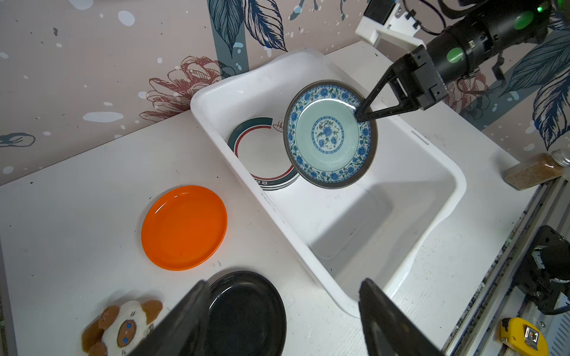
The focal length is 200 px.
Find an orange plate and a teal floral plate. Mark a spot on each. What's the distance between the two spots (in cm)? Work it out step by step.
Orange plate: at (185, 225), depth: about 39.1 cm
Teal floral plate: at (331, 142), depth: about 31.5 cm
Offset in the image plane: about 30.1 cm
Depth offset = 39.1 - 31.5 = 7.6 cm
Straight-line distance = sqrt(offset in the image plane^2 + depth offset^2) = sqrt(30.1^2 + 7.6^2) = 31.0 cm
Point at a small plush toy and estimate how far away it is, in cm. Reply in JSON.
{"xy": [113, 335], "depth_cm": 28.5}
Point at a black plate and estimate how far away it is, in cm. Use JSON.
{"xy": [248, 322], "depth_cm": 33.4}
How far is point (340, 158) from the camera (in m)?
0.315
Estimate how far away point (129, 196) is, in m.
0.410
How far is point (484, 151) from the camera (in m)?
0.589
